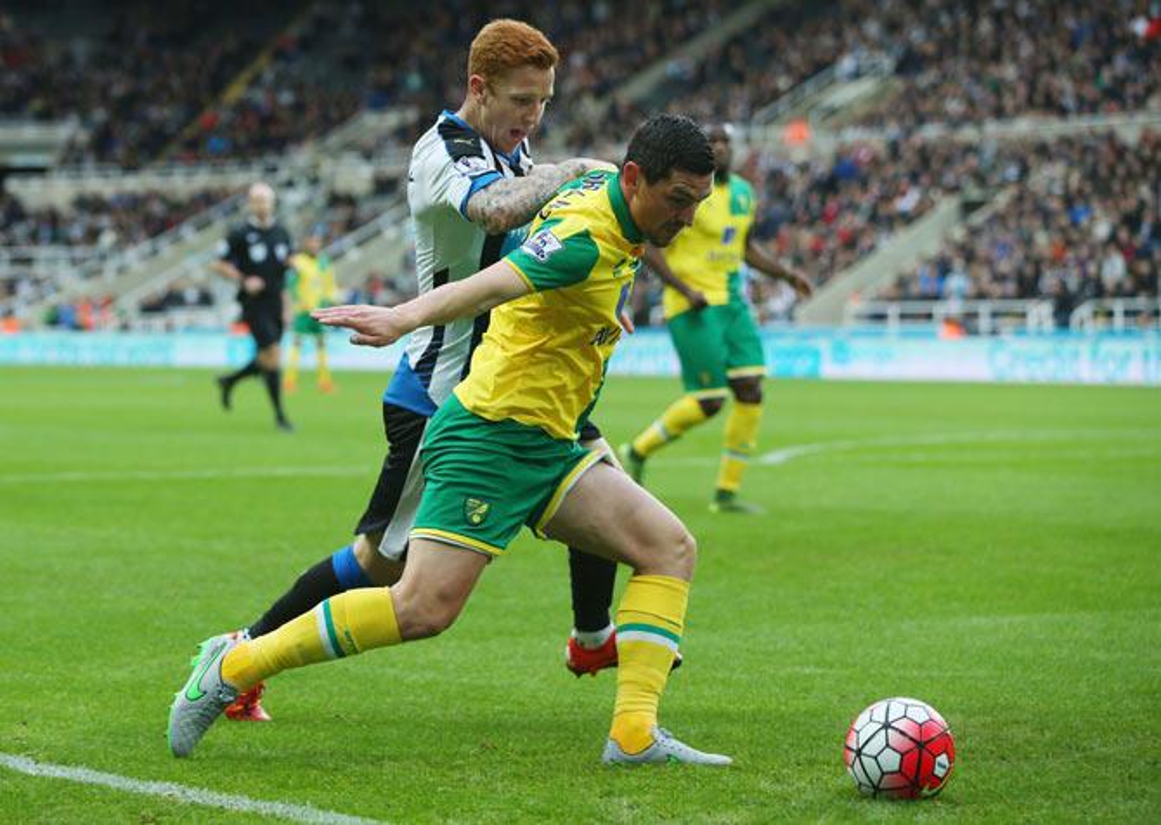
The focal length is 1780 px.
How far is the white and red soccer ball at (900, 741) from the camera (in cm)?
491.8
